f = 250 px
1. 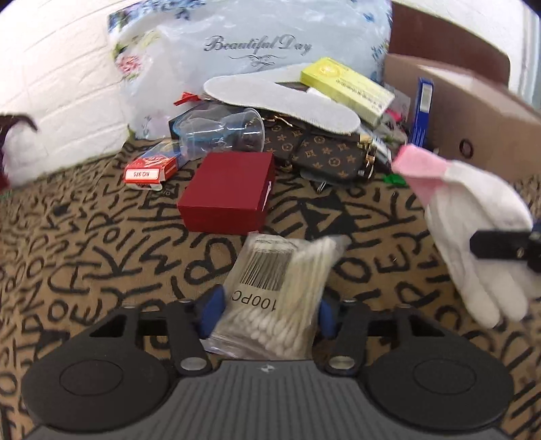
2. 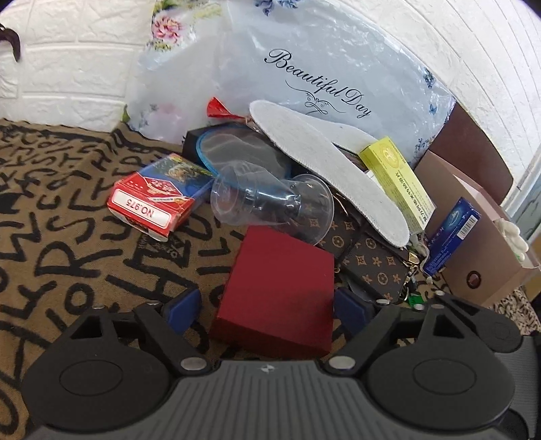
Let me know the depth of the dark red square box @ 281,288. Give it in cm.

14.1 centimeters

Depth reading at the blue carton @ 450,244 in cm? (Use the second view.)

26.1 centimeters

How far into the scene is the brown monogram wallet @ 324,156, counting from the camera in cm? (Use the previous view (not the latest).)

24.9 centimeters

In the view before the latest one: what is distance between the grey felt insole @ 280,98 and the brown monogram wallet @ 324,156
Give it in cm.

9.6 centimeters

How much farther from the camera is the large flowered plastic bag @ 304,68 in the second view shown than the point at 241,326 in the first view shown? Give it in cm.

14.3 centimeters

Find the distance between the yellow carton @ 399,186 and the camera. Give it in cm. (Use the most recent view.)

25.9 centimeters

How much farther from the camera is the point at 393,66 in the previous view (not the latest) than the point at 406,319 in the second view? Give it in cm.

24.7 centimeters

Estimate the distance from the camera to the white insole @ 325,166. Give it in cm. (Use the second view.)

23.3 centimeters

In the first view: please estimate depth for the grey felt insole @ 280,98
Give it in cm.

27.5 centimeters

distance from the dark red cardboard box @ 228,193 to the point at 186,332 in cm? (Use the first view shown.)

14.2 centimeters

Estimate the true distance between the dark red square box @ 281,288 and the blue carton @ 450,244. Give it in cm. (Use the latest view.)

25.8 centimeters

